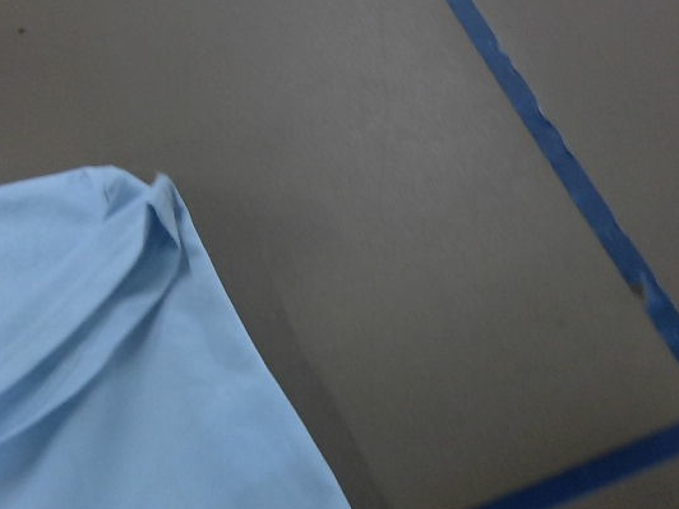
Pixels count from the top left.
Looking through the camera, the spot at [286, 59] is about 278 mm away.
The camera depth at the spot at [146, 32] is 302 mm.
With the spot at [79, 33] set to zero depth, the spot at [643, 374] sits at -102 mm.
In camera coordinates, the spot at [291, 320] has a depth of 242 mm.
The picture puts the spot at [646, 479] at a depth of 201 mm.
